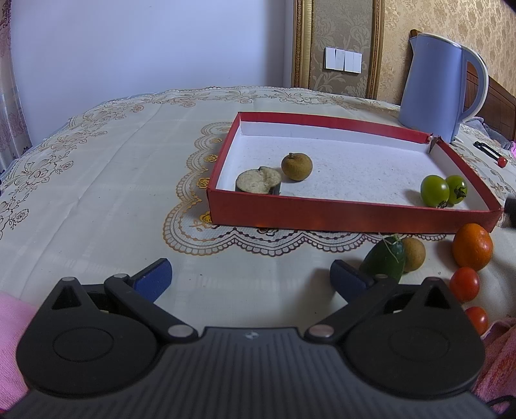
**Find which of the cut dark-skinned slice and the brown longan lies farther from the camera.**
The brown longan.

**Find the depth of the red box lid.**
171 mm.

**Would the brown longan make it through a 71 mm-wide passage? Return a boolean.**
True

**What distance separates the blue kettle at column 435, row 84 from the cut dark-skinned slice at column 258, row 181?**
450 mm.

